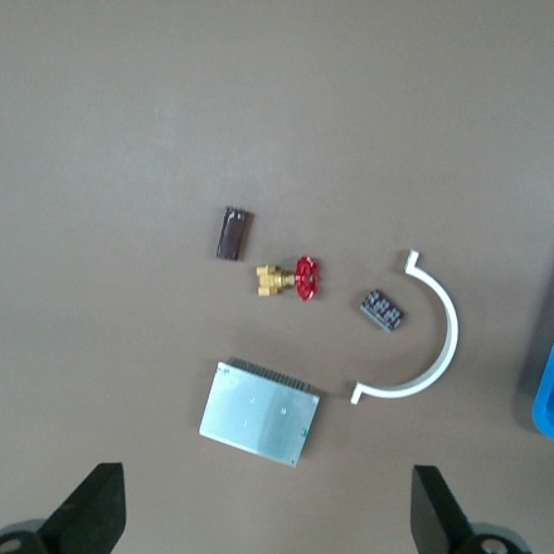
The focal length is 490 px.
Operator: So is the red valve left of the fingers, or right of them?
Robot: Right.
Operator: In the direction the fingers point, how far is the red valve ahead of the jaws?
Robot: Something like 16.0 in.
